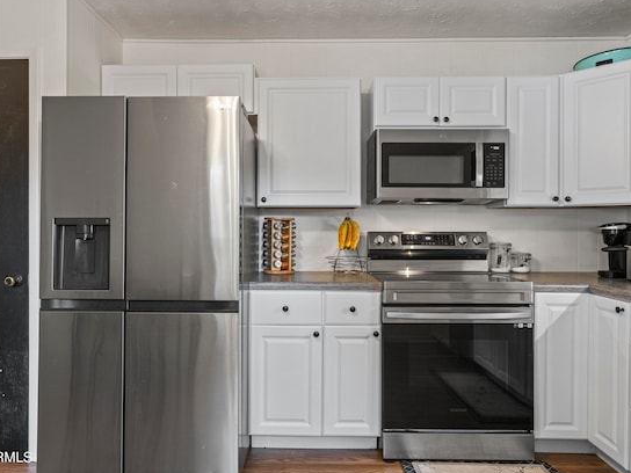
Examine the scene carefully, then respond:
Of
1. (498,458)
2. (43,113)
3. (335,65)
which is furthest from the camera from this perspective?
(335,65)

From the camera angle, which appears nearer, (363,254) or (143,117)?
(143,117)

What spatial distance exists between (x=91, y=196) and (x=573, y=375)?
2.54 m

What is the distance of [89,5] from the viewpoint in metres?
2.50

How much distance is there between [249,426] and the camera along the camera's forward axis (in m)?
2.37

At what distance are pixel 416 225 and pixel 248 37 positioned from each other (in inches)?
65.5

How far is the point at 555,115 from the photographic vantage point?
2666 millimetres

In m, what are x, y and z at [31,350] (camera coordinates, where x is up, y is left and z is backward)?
(-0.59, 1.47, -2.29)

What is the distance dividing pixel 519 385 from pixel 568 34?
224 cm

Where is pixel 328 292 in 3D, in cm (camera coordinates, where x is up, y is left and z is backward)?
(-29, -7, -237)

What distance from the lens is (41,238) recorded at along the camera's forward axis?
6.53ft

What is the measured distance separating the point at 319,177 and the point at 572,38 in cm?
194

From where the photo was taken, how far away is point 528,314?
2.34m

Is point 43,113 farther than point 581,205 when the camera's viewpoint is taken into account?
No

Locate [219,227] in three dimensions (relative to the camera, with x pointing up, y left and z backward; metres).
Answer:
(0.04, 0.43, -2.01)

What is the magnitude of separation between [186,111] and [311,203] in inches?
38.1

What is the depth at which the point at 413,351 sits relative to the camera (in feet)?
7.65

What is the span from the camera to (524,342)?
2.35m

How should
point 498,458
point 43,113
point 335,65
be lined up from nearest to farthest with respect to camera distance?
point 43,113
point 498,458
point 335,65

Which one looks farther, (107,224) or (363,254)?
(363,254)

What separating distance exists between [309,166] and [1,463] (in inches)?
90.7

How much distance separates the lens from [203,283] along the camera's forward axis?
2014mm

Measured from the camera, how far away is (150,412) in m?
2.01
